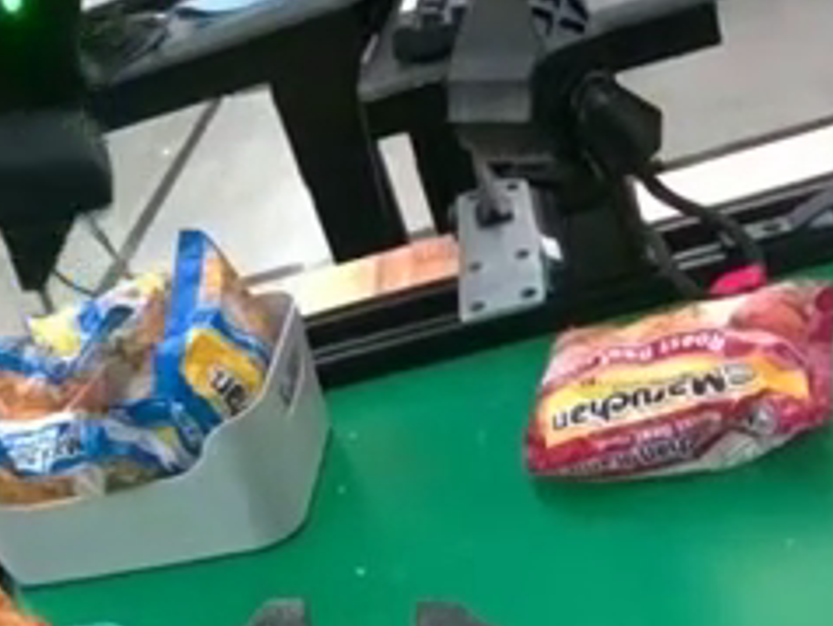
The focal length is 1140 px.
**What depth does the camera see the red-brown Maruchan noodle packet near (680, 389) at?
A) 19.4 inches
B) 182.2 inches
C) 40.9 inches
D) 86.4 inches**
A) 19.4 inches

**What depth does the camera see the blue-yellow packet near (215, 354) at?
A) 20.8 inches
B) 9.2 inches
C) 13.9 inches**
A) 20.8 inches

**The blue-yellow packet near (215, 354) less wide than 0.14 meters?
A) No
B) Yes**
B) Yes

